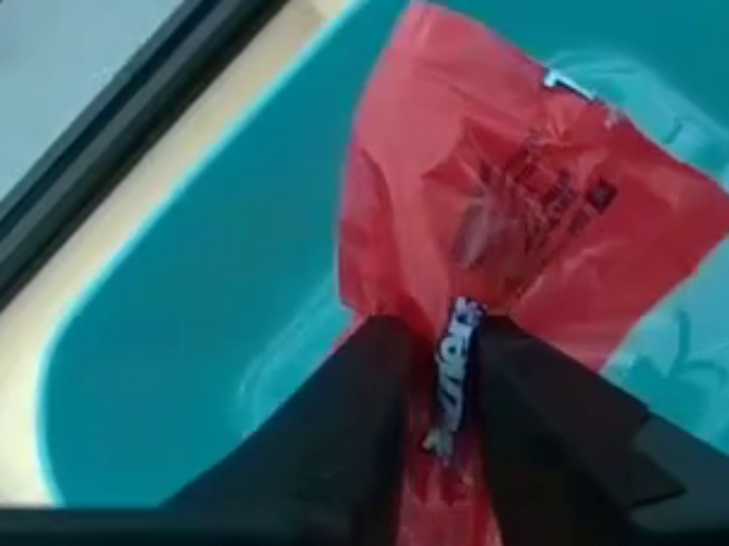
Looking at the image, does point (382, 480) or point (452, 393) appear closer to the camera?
point (382, 480)

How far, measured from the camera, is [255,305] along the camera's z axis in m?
0.240

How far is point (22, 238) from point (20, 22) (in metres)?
1.340

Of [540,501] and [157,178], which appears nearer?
[540,501]

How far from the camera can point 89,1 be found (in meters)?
1.387

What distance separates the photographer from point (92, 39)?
136.9 centimetres

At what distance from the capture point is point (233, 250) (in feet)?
0.709

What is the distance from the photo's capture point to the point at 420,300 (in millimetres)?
103

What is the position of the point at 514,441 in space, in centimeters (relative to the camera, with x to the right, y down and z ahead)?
(1.6, 1.8, 8.6)

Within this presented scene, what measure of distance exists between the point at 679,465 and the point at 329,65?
14.8cm

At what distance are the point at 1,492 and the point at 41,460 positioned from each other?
0.388 feet

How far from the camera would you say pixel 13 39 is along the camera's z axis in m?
1.431

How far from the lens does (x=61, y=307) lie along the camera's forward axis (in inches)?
11.40

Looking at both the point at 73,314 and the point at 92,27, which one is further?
the point at 92,27

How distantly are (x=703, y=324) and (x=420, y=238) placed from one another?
146 millimetres

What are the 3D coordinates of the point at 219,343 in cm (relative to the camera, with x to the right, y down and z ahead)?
(-4.4, 2.1, 23.8)

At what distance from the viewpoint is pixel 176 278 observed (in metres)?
0.208

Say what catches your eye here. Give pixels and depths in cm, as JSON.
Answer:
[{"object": "smooth teal plastic bin", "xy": [205, 298], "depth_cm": 22.1}, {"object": "crinkly red wrapper", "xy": [528, 211], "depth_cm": 10.6}]
